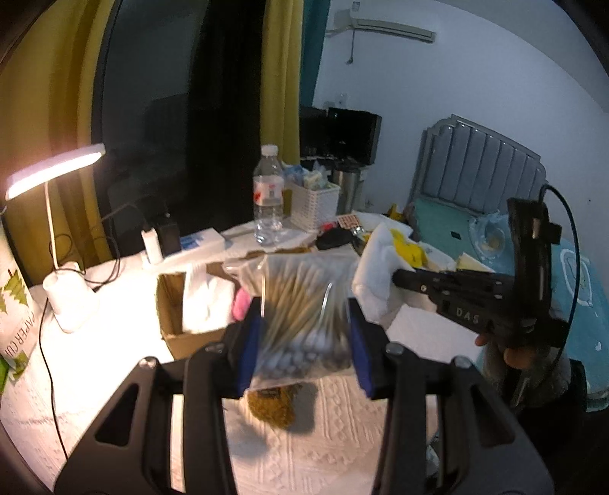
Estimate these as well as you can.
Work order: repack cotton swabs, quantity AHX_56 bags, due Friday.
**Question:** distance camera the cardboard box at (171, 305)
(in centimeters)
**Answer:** about 32.5 cm

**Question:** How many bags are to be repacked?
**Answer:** The work order calls for AHX_56 bags.

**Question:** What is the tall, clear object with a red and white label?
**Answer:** It is a plastic bottle.

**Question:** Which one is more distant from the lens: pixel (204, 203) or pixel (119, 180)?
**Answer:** pixel (204, 203)

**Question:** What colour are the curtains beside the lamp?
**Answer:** Mustard yellow

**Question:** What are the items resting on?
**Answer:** A table with a white cloth

